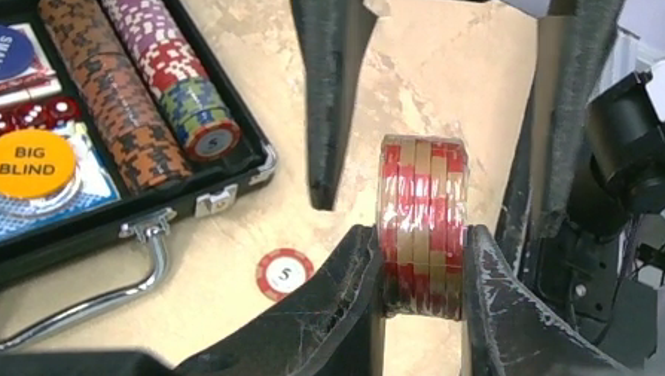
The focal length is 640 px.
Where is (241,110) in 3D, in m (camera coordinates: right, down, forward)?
(-0.064, -0.057, 0.486)

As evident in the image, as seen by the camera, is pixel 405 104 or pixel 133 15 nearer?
pixel 133 15

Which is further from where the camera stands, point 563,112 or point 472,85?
point 472,85

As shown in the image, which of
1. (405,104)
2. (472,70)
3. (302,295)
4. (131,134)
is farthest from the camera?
(472,70)

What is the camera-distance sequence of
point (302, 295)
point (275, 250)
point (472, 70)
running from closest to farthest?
point (302, 295) < point (275, 250) < point (472, 70)

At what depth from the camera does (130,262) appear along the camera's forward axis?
447mm

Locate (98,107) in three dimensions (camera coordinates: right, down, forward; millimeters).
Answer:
(-151, -54, 457)

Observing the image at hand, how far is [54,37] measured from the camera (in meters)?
0.487

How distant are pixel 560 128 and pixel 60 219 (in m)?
0.360

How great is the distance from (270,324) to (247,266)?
378 millimetres

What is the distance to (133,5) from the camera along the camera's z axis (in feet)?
1.648

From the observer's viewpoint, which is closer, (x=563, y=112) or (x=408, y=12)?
(x=563, y=112)

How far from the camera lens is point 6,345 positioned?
0.400 meters

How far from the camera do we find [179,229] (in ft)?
1.532

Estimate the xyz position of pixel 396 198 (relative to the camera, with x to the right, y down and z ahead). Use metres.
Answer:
(0.013, 0.002, 0.128)

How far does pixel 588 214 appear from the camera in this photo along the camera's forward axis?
0.504m

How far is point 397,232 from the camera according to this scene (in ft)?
0.412

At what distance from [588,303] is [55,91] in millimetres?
420

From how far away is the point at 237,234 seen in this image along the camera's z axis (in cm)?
47.5

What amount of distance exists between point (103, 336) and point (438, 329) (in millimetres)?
372

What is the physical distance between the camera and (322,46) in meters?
0.138

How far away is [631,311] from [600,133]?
0.512 feet

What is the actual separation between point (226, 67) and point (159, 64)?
0.261ft
